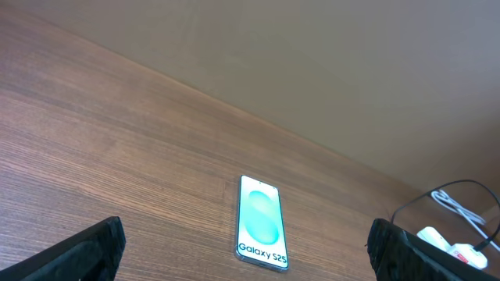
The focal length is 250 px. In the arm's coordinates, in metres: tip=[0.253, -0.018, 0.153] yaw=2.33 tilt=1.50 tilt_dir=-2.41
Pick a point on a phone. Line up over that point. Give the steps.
Phone: at (261, 240)
Going straight down, the gripper lands: below the picture
Offset right in the picture ≈ 0.099 m
Offset up in the picture ≈ 0.142 m
Picture right, in the arm's axes = (cos(yaw), sin(yaw)) = (cos(2.33), sin(2.33)) = (-0.688, 0.725)
Picture up, in the arm's axes = (-sin(yaw), cos(yaw)) = (-0.725, -0.688)
Move = offset right × picture right + offset up × picture up = 0.099 × (-0.688, 0.725) + 0.142 × (-0.725, -0.688) = (-0.171, -0.026) m
New position = tip + move = (0.253, -0.018) + (-0.171, -0.026) = (0.082, -0.044) m
Distance to move = √((-0.171)² + (-0.026)²) = 0.173 m
Already lined up (within 0.02 m)? 0.173 ≥ 0.02, so no
